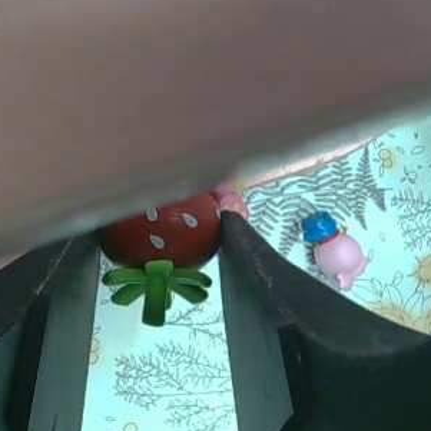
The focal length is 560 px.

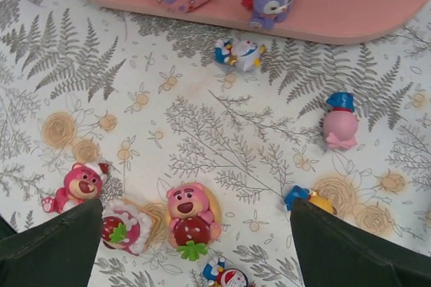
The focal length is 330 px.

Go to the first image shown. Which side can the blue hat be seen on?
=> right
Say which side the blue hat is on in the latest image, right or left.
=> right
